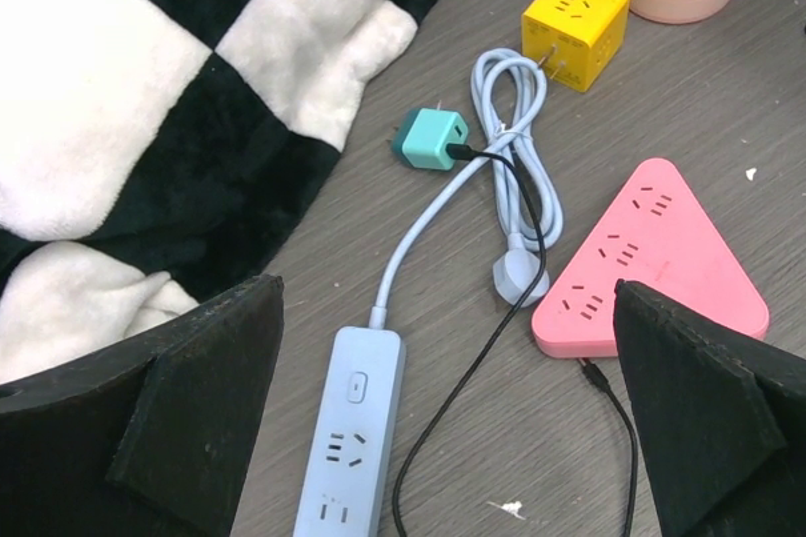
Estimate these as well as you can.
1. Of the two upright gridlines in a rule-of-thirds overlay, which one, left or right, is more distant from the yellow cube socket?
left
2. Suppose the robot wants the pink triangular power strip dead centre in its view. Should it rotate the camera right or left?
right
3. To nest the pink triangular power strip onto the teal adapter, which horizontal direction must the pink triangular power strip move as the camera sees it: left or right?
left
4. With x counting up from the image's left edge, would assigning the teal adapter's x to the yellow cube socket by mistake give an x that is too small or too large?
too small
